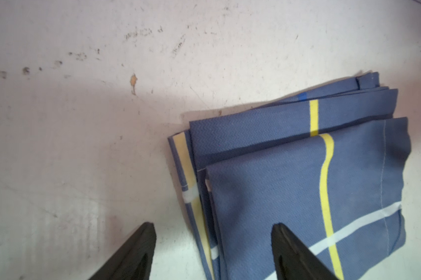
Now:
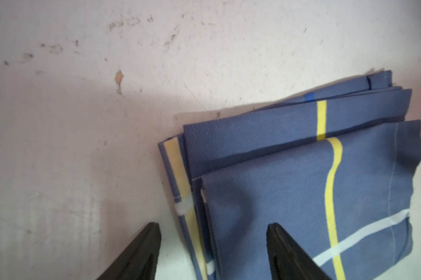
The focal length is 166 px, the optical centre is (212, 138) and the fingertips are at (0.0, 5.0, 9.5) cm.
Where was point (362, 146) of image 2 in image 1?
[352, 141]
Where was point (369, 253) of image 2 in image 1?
[363, 244]
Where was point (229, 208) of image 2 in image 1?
[231, 196]
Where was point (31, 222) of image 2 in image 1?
[56, 207]
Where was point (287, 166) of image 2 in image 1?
[283, 159]
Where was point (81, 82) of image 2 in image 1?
[102, 84]
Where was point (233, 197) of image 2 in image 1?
[235, 186]
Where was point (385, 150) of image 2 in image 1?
[375, 145]
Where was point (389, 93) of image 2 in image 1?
[377, 92]
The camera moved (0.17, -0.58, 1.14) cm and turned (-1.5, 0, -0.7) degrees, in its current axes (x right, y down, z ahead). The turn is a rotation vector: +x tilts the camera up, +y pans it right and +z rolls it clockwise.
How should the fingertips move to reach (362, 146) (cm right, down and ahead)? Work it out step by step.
Same point in image 1: (352, 141)
Lens distortion: small
Without the rotation = (352, 141) rotated by (1.5, 0, 0.7) degrees = (352, 138)
Parallax in x = 352 - 362 = -10 px
Pixels from centre = 352 - 212 = 140 px
Depth = (focal length * move right - pixels from centre * move ahead) / parallax = (166 * 0.17 - 140 * 1.14) / (-10) = (28.22 - 159.6) / (-10) = -131.38 / (-10) = 13.1 cm
Right of the camera = (x - centre x) * depth / focal length = (362 - 212) * 13.1 / 166 = 11.8 cm
Down from the camera = (y - centre y) * depth / focal length = (146 - 138) * 13.1 / 166 = 0.6 cm
Offset = (right, down, depth) - fingertips = (11.8, 0.6, 13.1) - (0.0, 5.0, 9.5) = (11.8, -4.4, 3.6) cm
Would closing now pinch that exact spot? no
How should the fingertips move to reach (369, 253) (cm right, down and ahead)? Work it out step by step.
Same point in image 1: (363, 244)
Lens distortion: small, but non-square pixels can throw off triangulation
Depth by eye: about 16.2 cm
Right of the camera: about 15.4 cm
Down from the camera: about 10.6 cm
Offset = (right, down, depth) - fingertips = (15.4, 10.6, 16.2) - (0.0, 5.0, 9.5) = (15.4, 5.6, 6.7) cm
Would closing now pinch that exact spot? no
